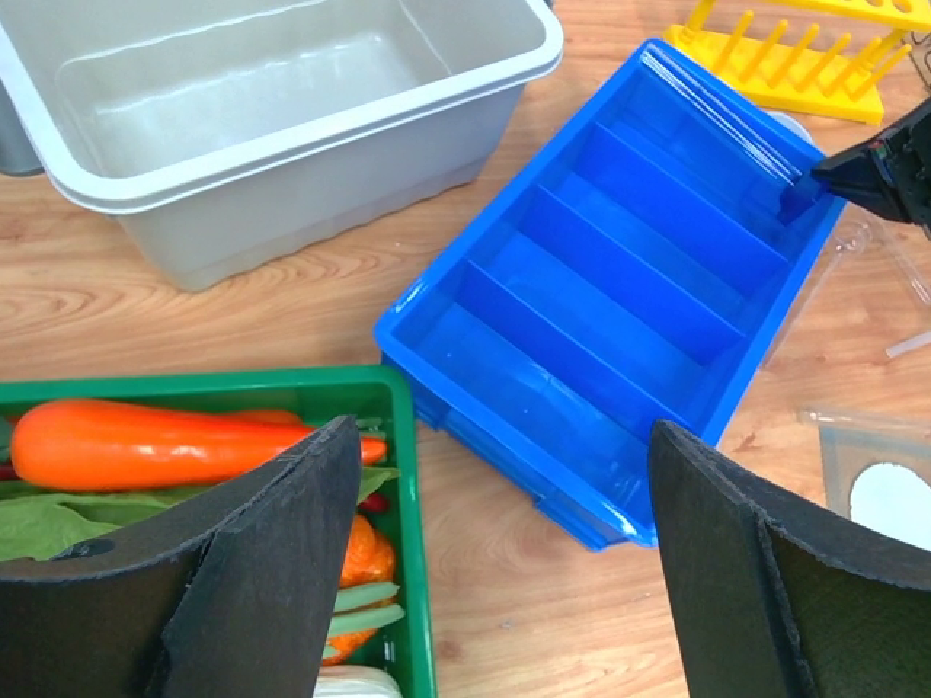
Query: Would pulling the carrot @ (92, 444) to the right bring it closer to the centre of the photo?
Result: Yes
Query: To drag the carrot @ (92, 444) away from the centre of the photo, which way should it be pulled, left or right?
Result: Left
